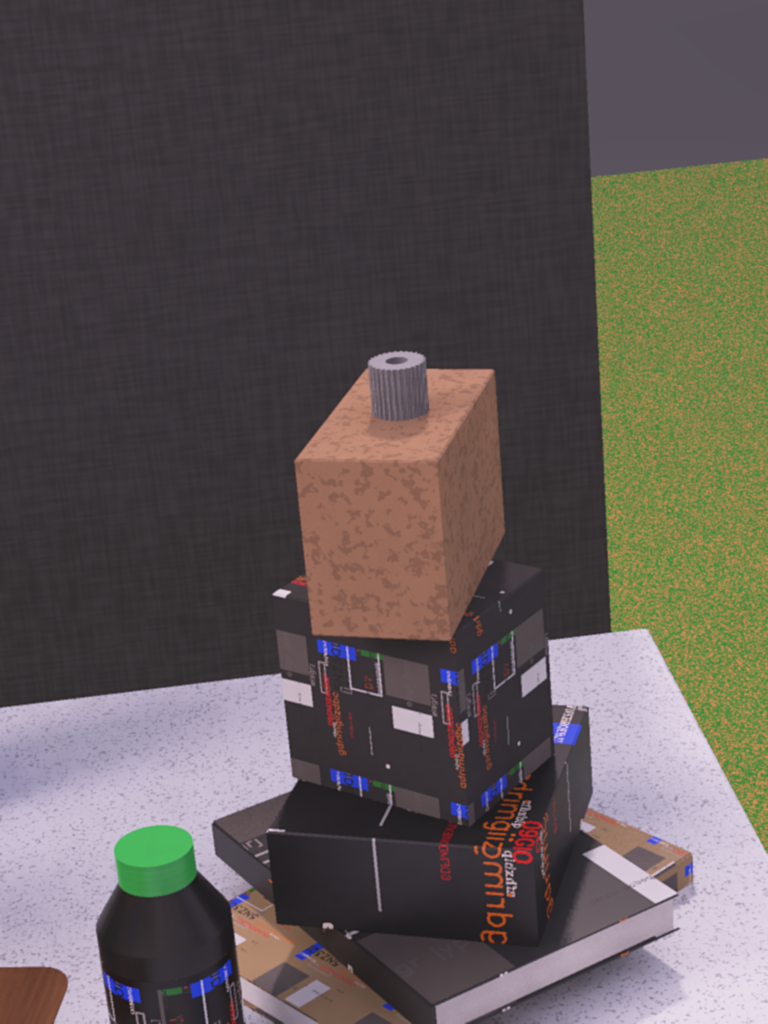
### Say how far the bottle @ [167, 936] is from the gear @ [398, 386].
22.6 cm

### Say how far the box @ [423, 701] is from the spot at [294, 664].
6.4 cm

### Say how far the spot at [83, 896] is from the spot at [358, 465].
29.3 cm

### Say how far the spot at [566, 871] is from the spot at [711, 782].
14.7 cm

